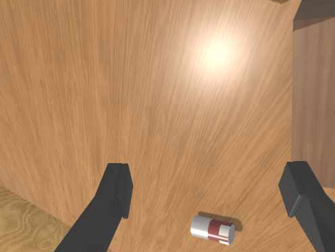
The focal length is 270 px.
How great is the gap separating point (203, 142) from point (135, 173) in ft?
0.425

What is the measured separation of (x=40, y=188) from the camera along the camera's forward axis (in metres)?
0.553

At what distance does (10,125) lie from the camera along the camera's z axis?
440 mm

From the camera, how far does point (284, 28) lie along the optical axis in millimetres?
172

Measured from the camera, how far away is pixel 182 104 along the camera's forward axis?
24.9 cm

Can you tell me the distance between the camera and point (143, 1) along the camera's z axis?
8.20 inches

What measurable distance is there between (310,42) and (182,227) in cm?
32.6

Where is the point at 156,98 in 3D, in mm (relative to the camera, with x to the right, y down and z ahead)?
(-10, -27, 260)

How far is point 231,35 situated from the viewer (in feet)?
0.627

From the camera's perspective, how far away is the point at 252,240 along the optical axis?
1.075 ft

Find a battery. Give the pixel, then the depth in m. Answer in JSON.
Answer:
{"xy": [212, 230], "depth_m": 0.317}

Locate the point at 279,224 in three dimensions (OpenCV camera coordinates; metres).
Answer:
(0.124, 0.109, 0.286)

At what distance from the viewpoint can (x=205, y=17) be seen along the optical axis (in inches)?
7.58
